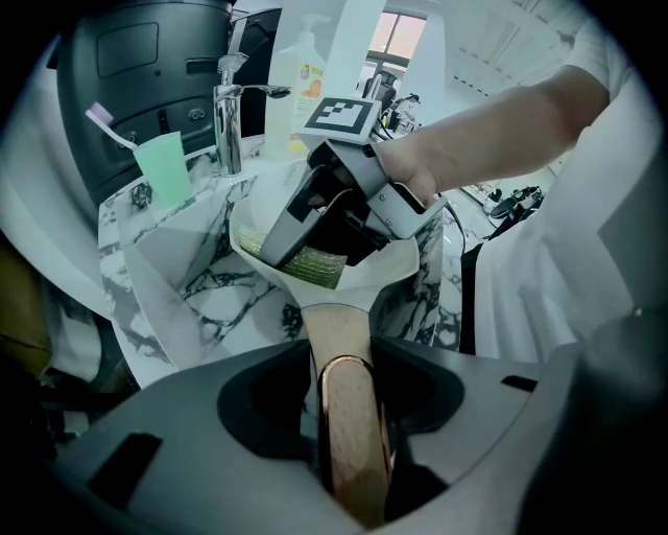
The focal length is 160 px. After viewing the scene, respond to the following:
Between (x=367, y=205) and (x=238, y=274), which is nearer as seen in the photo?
(x=367, y=205)

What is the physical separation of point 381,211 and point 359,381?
0.13 m

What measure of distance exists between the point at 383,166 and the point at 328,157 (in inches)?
1.85

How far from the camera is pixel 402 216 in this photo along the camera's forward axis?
13.0 centimetres

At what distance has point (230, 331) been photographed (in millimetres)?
210

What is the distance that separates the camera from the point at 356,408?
0.07 metres

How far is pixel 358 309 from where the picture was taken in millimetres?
128

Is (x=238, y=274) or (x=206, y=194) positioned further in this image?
(x=238, y=274)

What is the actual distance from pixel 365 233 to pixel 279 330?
19.4cm

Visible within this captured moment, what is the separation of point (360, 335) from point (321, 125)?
17.4 cm

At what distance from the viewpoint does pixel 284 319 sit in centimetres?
24.3

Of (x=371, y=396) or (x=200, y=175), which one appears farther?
(x=200, y=175)

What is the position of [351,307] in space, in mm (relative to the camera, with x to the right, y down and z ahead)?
(13, 36, 128)

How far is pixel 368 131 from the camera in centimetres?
10.5

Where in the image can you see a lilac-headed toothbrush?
[101,118]

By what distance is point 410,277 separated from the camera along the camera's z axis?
0.753 feet

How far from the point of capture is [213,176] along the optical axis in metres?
0.22

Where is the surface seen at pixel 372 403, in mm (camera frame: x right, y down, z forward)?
(20, 76, 68)
